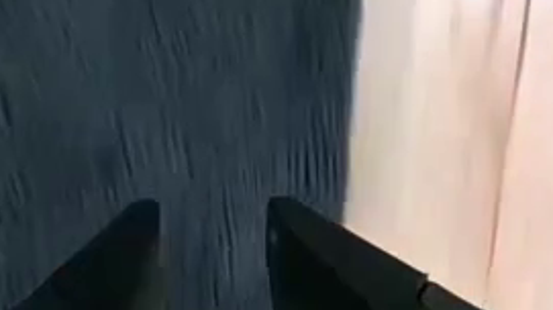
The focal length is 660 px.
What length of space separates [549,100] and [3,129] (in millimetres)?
176

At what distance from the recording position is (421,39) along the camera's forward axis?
0.679ft

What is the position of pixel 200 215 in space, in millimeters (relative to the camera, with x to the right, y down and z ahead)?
(-20, 16, 173)

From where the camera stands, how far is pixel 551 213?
0.776 feet

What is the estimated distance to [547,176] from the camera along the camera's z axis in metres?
0.23

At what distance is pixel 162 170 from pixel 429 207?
0.285 ft

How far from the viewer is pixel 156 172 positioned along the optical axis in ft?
0.55

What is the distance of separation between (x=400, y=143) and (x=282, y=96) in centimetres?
4.2

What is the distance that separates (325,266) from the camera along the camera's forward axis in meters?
0.08

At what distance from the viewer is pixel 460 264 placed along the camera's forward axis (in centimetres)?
21.7

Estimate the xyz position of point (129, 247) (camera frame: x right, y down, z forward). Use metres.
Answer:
(-0.018, 0.012, 0.081)

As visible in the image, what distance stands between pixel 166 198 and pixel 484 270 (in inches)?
4.32

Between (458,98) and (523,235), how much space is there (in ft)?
0.17

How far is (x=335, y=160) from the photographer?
0.633 feet

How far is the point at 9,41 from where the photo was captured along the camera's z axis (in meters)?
0.14

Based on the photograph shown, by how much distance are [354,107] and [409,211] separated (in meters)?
0.04

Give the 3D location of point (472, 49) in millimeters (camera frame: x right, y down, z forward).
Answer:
(59, -33, 217)

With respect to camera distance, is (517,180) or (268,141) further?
(517,180)

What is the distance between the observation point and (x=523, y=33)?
0.746 ft
